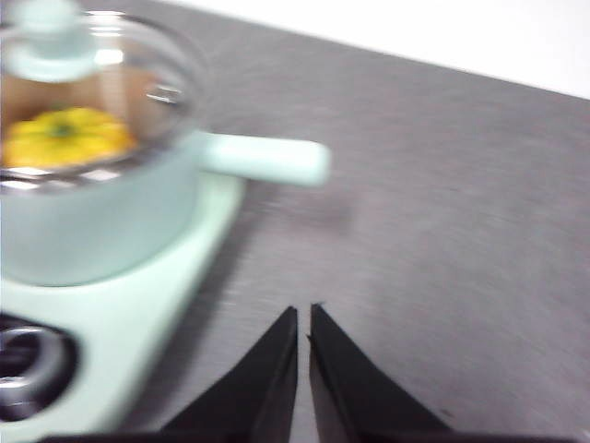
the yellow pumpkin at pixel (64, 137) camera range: 11 inches
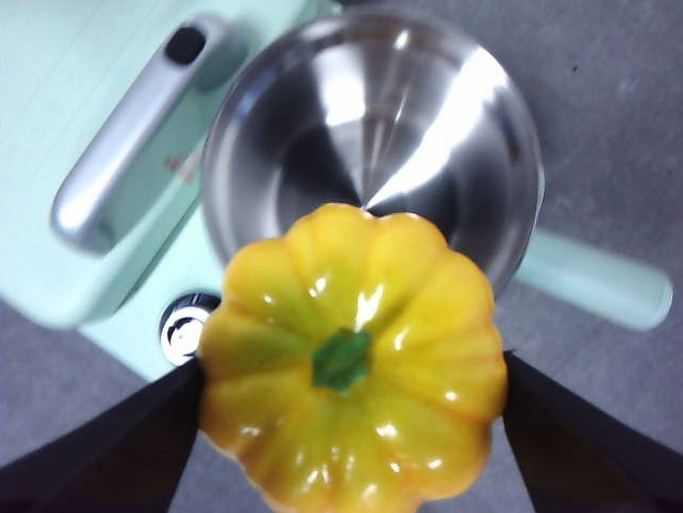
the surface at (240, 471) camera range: 14 inches
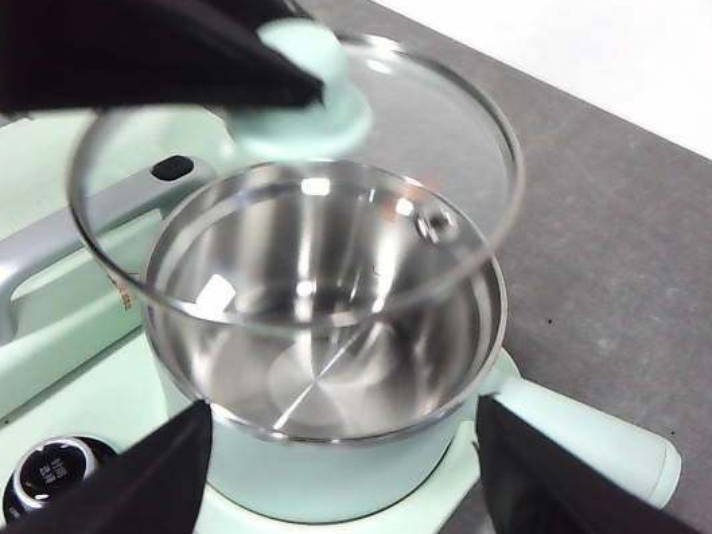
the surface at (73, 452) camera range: 10 inches
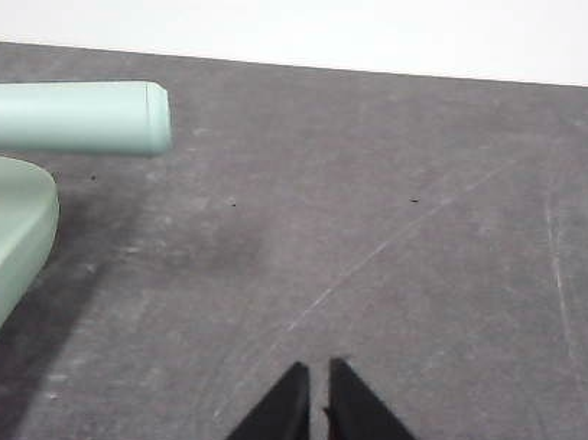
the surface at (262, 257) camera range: 15 inches
